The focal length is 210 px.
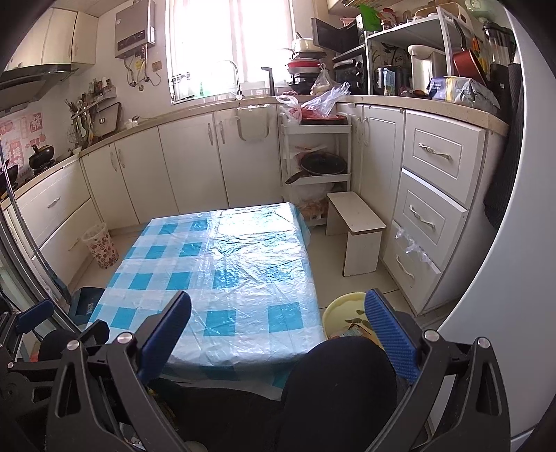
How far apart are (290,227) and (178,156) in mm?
1003

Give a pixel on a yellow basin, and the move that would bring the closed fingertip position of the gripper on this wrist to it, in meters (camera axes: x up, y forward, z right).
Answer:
[342,308], offset (-0.180, 0.441, 0.184)

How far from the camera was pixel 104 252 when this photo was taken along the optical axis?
104.1cm

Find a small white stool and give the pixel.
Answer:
[358, 229]

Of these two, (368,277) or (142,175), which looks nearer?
(368,277)

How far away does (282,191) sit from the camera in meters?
1.360

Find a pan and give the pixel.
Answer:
(318, 163)

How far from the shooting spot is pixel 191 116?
41.08 inches

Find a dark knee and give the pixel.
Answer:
(337,386)

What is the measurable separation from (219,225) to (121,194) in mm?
1174

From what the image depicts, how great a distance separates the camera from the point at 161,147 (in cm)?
111.1

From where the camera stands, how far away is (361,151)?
3.130 ft

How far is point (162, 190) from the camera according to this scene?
49.85 inches

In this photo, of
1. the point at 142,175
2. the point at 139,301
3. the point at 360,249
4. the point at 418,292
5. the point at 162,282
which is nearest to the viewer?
the point at 139,301

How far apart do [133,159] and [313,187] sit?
117.5 centimetres

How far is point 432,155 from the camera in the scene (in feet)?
1.567

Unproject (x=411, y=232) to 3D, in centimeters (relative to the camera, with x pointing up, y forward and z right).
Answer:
(0.1, 66.0, 47.5)

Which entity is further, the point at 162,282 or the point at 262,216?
the point at 262,216

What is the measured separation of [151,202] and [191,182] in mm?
357

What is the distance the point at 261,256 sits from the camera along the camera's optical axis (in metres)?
0.473

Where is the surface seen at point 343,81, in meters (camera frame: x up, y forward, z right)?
(1.084, 1.198, 0.466)
